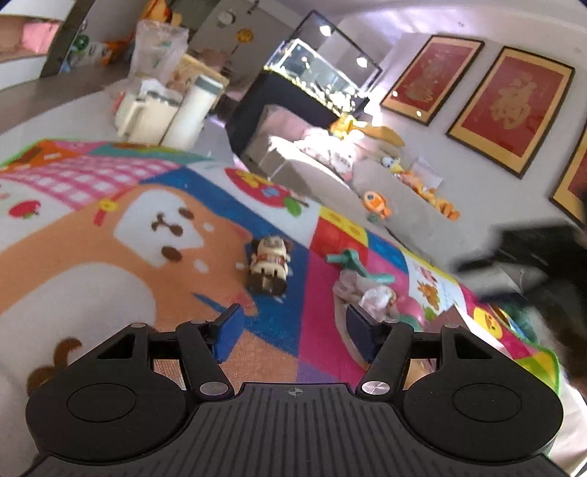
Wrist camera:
> How far from the camera would you say point <443, 224> is? Use a full sentence.
The distance between the lens and point <443, 224> is 1.32 meters.
> More than 2 meters between the camera and point <439, 217>?
No.
> i need the depth for point <176, 166>
Use a full sentence.
The z-distance from the camera to point <176, 166> is 0.32 meters.
> nearer the camera? point <247, 297> or point <473, 86>
Use a full sentence.
Out of point <247, 297> and point <473, 86>, closest to the camera is point <247, 297>.
> When you look at this photo, can you tell me which of the two, point <431, 102> or point <181, 33>, is positioned farther away from the camera that took it? Use a full sentence.
Between point <181, 33> and point <431, 102>, the one that lies farther from the camera is point <431, 102>.
> What's the as-the-crow-flies distance from point <181, 33> to point <473, 86>? Tell me briefly.
Straight-line distance, point <181, 33> to point <473, 86>: 2.02 meters.
